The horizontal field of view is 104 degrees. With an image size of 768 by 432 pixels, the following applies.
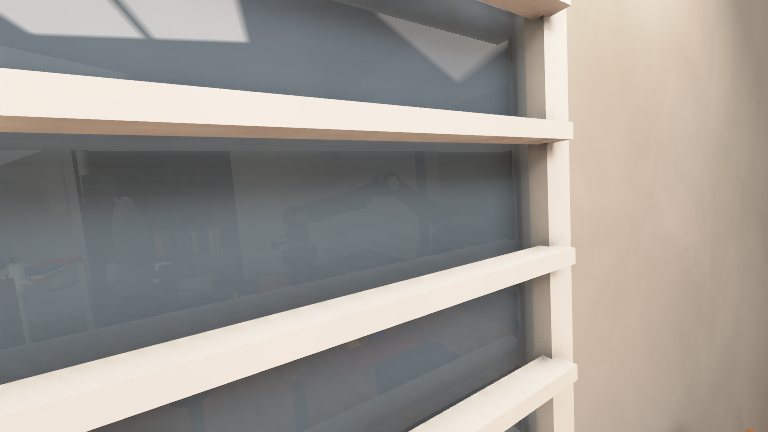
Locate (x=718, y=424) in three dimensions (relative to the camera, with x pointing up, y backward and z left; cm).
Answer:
(-54.6, -78.3, -87.7)

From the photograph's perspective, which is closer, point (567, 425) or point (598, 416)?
point (567, 425)

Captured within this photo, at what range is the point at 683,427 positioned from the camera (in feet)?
2.11

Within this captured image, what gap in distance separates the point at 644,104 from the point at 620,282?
29.1 centimetres

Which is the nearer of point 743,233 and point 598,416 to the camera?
point 598,416

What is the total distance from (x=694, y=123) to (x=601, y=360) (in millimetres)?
532

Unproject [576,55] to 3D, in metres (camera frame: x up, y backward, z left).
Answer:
(0.204, -0.380, -0.245)

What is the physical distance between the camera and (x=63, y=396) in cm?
11.4

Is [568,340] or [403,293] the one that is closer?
[403,293]

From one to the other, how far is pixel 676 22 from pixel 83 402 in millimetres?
881

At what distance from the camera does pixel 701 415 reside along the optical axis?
0.71 m

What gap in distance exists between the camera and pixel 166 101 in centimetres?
12.6

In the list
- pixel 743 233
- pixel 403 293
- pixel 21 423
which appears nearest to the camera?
pixel 21 423

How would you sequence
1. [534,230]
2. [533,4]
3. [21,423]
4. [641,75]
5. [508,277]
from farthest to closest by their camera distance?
1. [641,75]
2. [534,230]
3. [533,4]
4. [508,277]
5. [21,423]

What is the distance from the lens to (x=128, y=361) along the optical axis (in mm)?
137

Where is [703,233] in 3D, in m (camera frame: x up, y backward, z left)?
(-0.039, -0.662, -0.708)

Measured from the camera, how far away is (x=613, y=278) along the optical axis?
45.4 centimetres

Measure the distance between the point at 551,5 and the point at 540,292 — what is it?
0.911ft

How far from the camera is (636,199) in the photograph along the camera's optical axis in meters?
0.48

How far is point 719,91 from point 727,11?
190 millimetres

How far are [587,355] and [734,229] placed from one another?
75.5cm

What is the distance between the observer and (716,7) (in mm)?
649

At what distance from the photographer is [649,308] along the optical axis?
0.53 m
